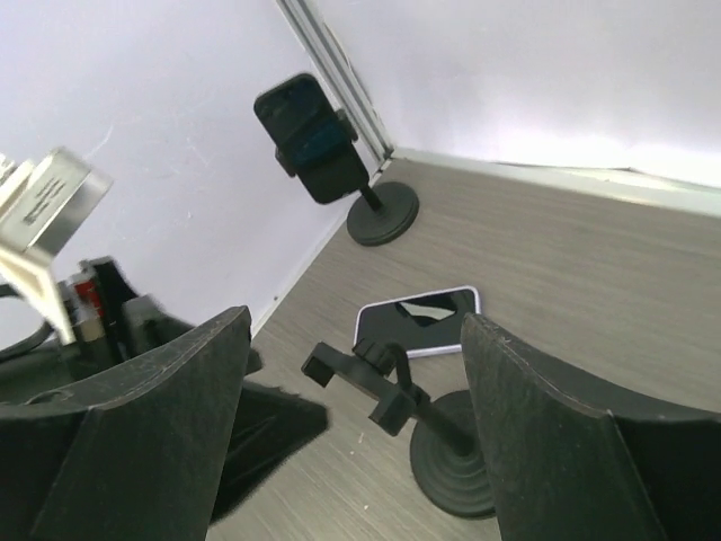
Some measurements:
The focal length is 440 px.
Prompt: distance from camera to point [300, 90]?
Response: approx. 453mm

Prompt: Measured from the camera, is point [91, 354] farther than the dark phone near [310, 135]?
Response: no

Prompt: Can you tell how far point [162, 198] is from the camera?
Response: approx. 564mm

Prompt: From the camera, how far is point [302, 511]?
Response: approx. 452mm

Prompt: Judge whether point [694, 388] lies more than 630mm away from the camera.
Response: no

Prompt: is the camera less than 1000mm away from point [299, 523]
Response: yes

